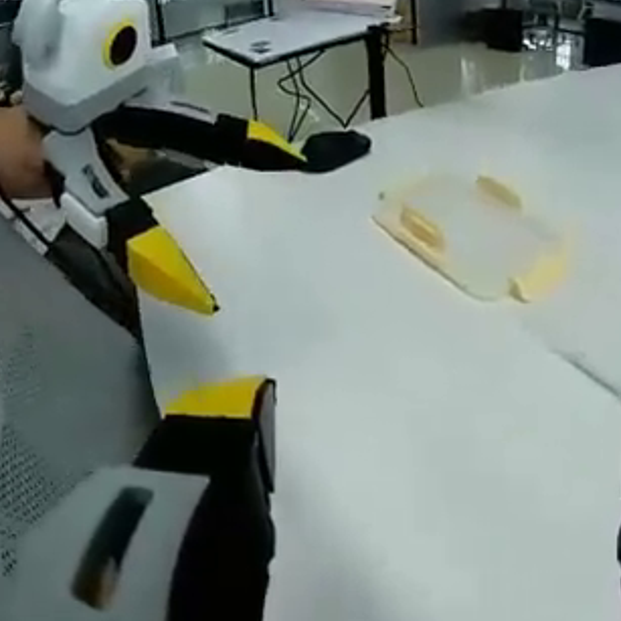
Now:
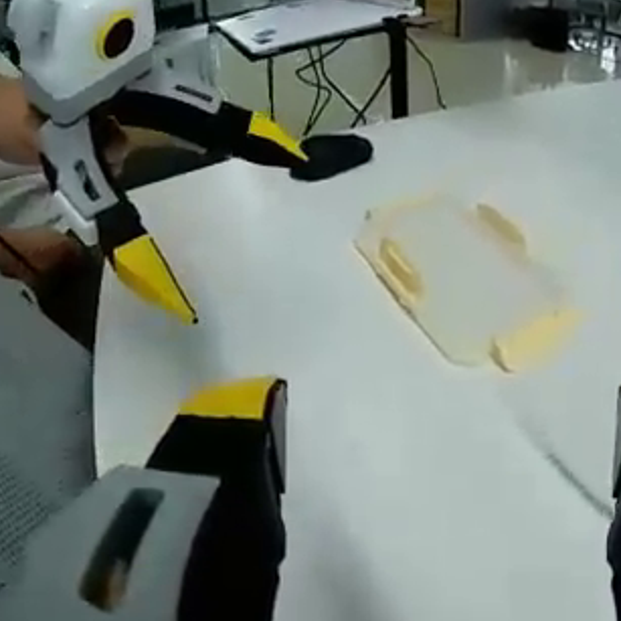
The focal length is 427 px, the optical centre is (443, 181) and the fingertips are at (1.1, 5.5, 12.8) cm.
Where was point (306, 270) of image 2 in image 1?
[334, 243]
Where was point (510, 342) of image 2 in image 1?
[525, 280]
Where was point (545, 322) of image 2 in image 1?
[549, 263]
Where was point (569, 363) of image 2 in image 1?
[575, 293]
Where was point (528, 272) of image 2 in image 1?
[530, 227]
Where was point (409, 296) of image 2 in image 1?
[432, 252]
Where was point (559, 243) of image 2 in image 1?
[552, 203]
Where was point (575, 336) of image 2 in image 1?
[576, 273]
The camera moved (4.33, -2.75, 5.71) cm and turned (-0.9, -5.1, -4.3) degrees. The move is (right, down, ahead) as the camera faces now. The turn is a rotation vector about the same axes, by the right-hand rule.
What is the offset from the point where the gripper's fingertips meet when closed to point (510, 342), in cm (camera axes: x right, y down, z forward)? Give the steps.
Match in image 1: (525, 280)
Lens distortion: too large to triangulate
Depth by eye ~ 26.2 cm
Right of the camera ~ 4.4 cm
Down from the camera ~ 10.5 cm
Offset = (right, down, depth) - fingertips = (4.4, 10.5, 26.2) - (1.1, 5.5, 12.8) = (3.3, 5.0, 13.4) cm
Would the fingertips close on that exact spot? no
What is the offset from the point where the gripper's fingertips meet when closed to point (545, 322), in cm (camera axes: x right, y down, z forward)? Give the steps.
Match in image 1: (549, 263)
Lens distortion: too large to triangulate
Depth by eye ~ 27.9 cm
Right of the camera ~ 7.0 cm
Down from the camera ~ 9.8 cm
Offset = (right, down, depth) - fingertips = (7.0, 9.8, 27.9) - (1.1, 5.5, 12.8) = (5.9, 4.3, 15.1) cm
Would the fingertips close on that exact spot? no
